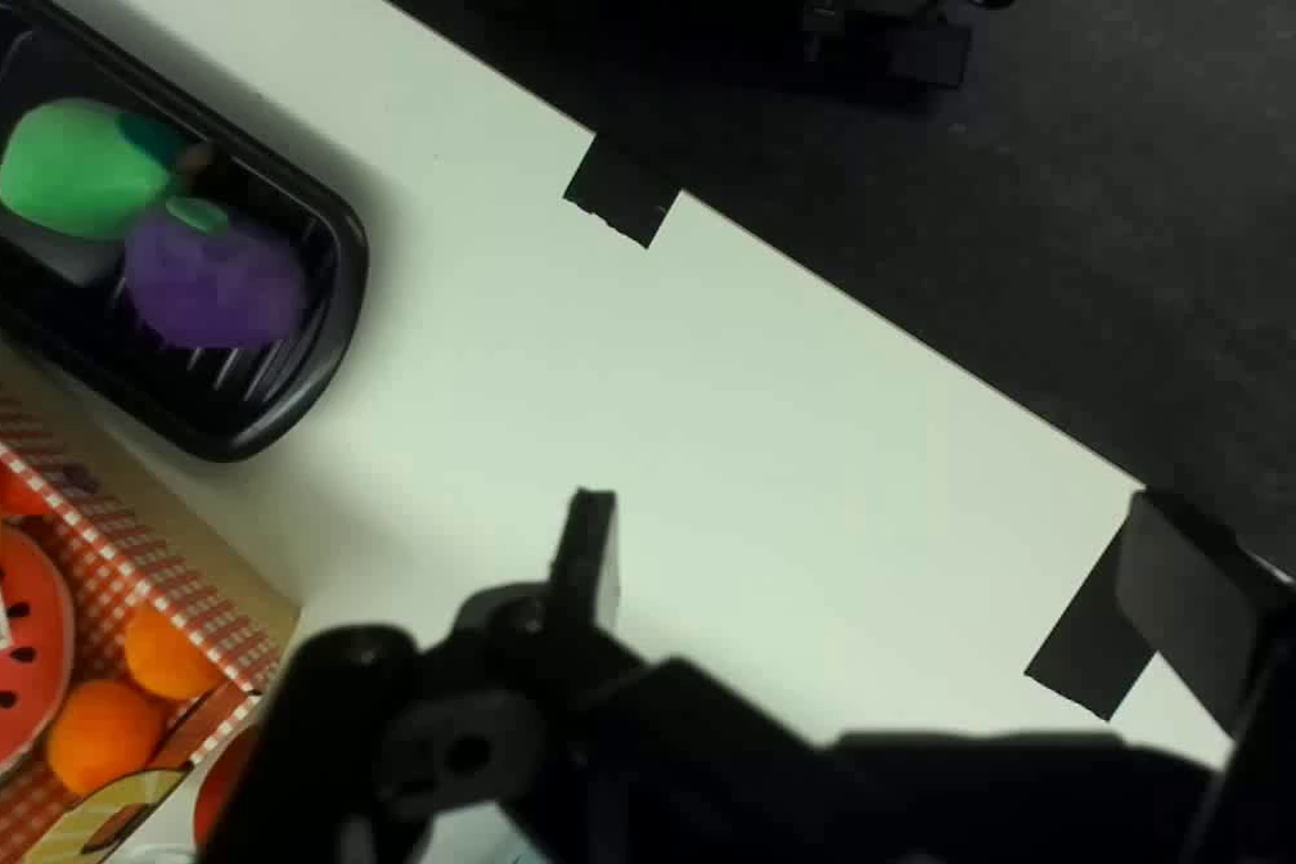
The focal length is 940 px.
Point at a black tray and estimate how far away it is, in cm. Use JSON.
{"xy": [3, 55], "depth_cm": 47.5}
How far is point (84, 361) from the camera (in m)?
0.466
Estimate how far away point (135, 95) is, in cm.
47.0
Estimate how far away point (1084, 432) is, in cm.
125.1
